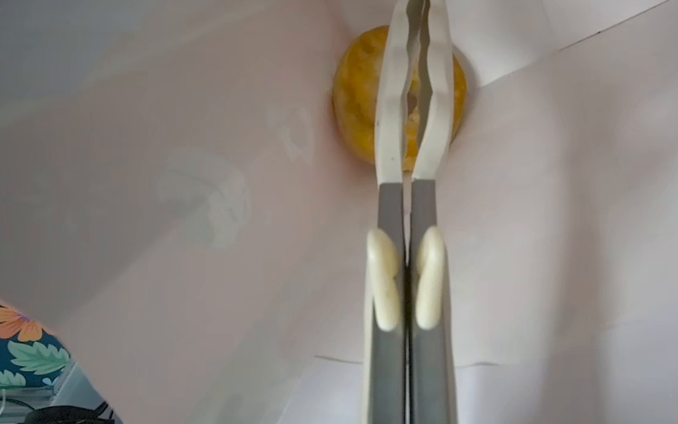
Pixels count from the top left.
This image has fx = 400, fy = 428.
Which is nearer to us in this shot, the point at 497,57 or the point at 655,5?
a. the point at 497,57
b. the point at 655,5
b. the point at 655,5
Camera-to-point at 425,343 range?
a. 8.8 centimeters
b. 4.3 centimeters
a. 8.8 centimeters
Say the depth of the point at 383,334.
a. 9.2 centimeters
b. 4.7 centimeters
a. 9.2 centimeters
Straight-line distance, the point at 655,5 to the point at 383,415?
a. 43.7 centimeters
b. 23.8 centimeters
c. 146.5 centimeters
d. 80.0 centimeters
b. 23.8 centimeters
